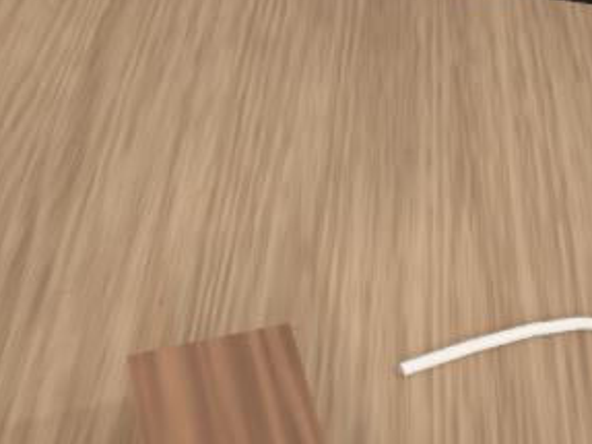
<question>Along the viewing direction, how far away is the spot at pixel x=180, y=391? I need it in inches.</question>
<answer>8.1</answer>
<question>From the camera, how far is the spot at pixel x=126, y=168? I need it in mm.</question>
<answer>329</answer>
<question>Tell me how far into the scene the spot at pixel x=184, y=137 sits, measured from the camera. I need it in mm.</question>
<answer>344</answer>
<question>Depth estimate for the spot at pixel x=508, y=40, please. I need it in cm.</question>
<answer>41.3</answer>
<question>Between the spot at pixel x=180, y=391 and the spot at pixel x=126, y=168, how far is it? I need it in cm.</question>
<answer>15.4</answer>
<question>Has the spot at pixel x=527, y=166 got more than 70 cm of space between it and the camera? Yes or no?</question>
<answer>No.</answer>
